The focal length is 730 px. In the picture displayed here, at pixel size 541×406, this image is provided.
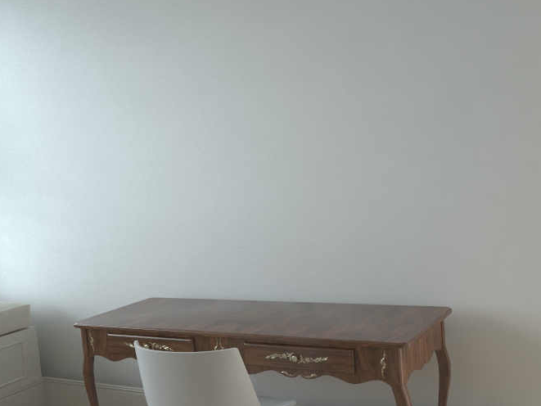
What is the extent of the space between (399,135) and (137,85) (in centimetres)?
132

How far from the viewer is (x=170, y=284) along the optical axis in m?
3.50

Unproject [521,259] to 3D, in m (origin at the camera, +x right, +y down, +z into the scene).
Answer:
(0.92, 0.21, 2.71)

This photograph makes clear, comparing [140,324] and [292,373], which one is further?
[140,324]

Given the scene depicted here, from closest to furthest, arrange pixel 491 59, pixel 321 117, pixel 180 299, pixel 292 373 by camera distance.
pixel 292 373 → pixel 491 59 → pixel 321 117 → pixel 180 299

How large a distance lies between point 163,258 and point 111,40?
1.08 metres

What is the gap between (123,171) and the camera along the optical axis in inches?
140

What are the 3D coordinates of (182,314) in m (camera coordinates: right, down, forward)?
(-0.36, 0.46, 2.98)

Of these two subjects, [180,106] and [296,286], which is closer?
[296,286]

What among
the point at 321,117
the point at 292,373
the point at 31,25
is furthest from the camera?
the point at 31,25

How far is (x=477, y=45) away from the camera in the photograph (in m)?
2.72

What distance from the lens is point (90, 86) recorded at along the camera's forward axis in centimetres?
362

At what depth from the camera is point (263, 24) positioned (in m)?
3.13

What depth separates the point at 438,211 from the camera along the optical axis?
2843 mm

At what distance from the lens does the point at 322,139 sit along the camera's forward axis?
3.05 metres

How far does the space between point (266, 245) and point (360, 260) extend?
44 cm

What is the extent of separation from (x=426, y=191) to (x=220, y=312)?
955mm

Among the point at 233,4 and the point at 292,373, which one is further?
the point at 233,4

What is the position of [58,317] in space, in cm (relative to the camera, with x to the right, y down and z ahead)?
(-116, 62, 388)

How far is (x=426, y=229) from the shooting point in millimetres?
2872

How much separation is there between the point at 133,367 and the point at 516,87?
7.36 ft

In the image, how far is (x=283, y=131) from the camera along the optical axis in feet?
10.3

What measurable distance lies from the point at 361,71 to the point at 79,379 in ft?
7.31
